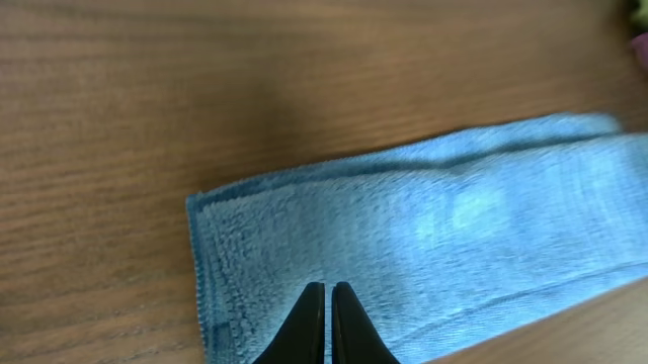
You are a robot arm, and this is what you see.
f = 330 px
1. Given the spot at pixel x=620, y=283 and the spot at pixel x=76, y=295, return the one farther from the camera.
spot at pixel x=620, y=283
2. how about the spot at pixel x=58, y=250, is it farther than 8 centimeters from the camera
Yep
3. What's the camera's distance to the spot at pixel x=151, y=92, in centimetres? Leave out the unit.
17.4
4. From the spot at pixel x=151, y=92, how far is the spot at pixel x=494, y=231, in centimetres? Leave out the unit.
20.8
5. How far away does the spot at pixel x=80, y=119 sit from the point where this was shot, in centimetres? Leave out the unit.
16.2
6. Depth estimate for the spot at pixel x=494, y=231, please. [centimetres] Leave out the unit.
19.3
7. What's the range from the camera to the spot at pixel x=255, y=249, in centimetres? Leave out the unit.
15.7
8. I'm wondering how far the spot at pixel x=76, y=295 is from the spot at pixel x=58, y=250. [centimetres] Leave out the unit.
2.2
